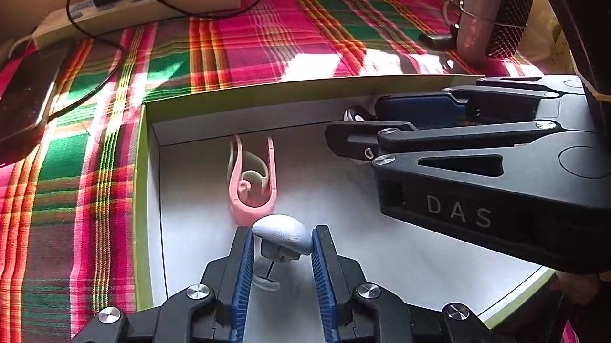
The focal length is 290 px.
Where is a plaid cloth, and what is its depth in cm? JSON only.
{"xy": [46, 257], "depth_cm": 11.5}
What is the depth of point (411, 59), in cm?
24.9
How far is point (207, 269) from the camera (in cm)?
8.8
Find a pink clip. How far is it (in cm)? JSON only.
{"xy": [250, 186], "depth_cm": 13.4}
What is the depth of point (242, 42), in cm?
24.7
